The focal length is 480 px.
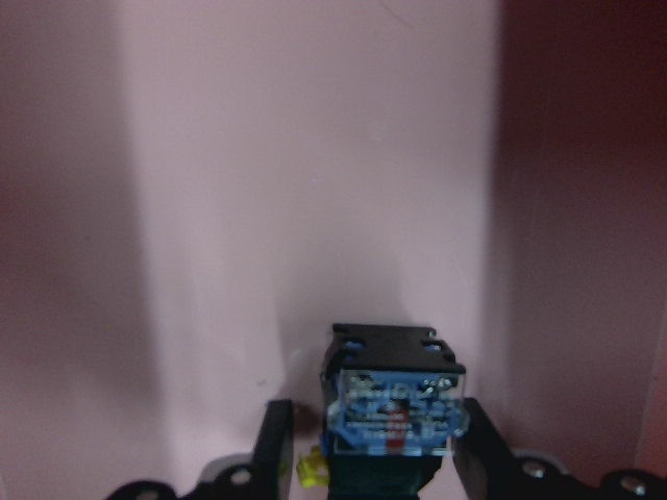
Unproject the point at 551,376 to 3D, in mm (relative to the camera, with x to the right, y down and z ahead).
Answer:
(72, 41, 159)

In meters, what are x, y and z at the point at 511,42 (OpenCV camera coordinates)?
(0.047, -0.056, 0.129)

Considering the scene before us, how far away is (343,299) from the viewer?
146 millimetres

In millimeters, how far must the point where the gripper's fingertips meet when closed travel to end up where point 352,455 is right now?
37

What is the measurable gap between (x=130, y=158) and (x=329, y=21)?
2.51 inches

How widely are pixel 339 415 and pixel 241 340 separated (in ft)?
0.136

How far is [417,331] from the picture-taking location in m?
0.146

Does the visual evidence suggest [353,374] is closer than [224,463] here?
Yes

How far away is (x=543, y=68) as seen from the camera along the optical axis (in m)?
0.132

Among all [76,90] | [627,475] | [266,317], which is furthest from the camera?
[266,317]

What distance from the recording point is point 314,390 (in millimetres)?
153

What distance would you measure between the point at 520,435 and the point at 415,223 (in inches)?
3.36

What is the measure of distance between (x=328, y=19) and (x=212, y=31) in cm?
3.0

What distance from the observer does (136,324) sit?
5.62 inches

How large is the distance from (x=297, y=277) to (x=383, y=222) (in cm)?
3.0

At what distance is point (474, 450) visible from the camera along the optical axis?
131 millimetres

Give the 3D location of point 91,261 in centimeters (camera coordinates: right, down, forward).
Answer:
(-6.9, 0.3, 13.6)

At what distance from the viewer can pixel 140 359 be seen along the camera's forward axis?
0.479 feet

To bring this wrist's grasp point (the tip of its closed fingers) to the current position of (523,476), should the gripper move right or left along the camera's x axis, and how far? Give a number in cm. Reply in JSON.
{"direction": "right", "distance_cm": 3.0}

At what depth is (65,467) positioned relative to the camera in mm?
153

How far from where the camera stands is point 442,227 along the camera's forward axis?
0.466ft

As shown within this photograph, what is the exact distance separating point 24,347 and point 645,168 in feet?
0.623

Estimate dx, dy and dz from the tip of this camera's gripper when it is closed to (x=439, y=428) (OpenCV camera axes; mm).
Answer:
(14, -13, -39)

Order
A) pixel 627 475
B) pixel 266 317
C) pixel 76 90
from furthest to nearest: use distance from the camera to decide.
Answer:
pixel 266 317, pixel 76 90, pixel 627 475

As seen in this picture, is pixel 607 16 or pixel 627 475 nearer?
pixel 627 475
